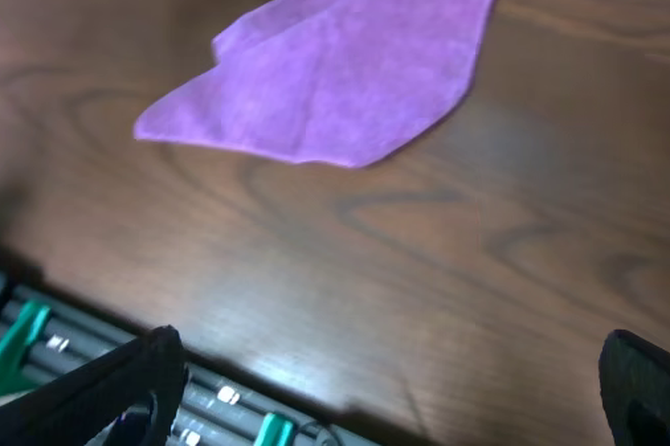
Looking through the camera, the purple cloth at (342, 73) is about 16.0 inches away.
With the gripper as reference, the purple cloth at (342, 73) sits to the left.
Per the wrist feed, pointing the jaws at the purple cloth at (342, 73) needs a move up.
